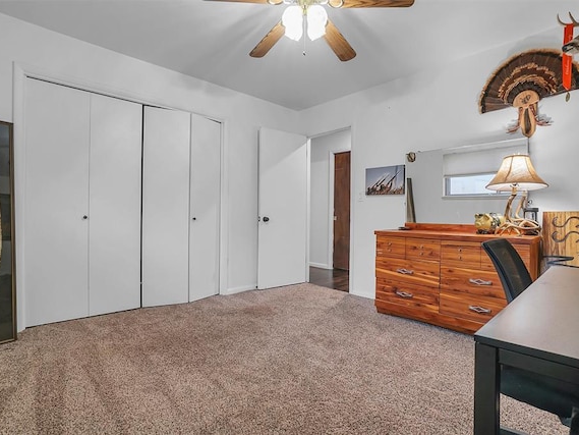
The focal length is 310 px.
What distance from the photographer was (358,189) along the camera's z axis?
4077mm

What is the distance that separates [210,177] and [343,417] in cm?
303

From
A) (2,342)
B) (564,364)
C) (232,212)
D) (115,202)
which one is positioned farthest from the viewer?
(232,212)

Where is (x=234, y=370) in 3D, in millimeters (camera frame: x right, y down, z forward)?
(-358, 991, 2037)

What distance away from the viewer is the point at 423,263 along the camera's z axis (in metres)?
2.95

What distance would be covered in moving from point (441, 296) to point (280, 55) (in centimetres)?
275

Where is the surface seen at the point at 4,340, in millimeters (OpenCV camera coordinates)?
(-2200, 950, 2400)

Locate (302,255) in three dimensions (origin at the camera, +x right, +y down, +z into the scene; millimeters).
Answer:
(196, 566, 4725)

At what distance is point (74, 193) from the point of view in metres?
2.94

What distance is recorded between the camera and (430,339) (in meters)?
2.58

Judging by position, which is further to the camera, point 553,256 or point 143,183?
point 143,183

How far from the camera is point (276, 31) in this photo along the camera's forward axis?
2181 millimetres

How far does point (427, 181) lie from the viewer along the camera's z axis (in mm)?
3424

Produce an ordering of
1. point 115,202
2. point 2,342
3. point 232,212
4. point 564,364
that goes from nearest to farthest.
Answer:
point 564,364
point 2,342
point 115,202
point 232,212

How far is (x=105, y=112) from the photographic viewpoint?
10.2 ft

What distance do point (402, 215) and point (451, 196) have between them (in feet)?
1.85

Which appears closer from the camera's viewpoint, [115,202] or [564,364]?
[564,364]

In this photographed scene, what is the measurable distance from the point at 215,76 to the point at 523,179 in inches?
127

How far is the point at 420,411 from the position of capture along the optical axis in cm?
164

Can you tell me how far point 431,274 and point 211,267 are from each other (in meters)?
2.50

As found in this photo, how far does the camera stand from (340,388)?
6.02 feet

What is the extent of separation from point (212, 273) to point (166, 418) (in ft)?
7.93

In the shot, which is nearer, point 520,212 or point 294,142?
point 520,212
